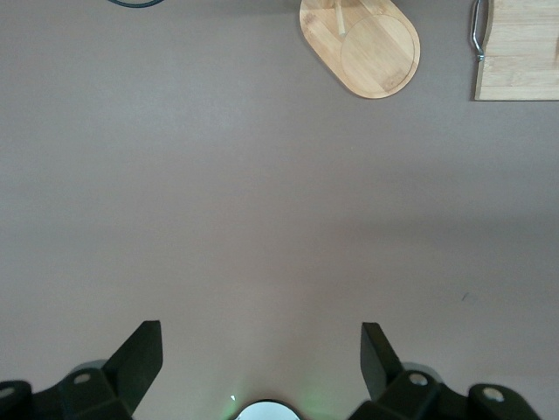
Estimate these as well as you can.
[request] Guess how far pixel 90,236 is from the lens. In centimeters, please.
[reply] 65.7 centimetres
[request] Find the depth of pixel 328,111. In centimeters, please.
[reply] 58.3 centimetres
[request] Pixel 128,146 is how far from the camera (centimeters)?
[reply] 61.3 centimetres
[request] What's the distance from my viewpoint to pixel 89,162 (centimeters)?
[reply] 62.3 centimetres
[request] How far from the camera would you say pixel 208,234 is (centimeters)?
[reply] 64.3 centimetres
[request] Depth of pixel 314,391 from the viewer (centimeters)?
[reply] 71.0 centimetres
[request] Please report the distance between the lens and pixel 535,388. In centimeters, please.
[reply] 68.2 centimetres
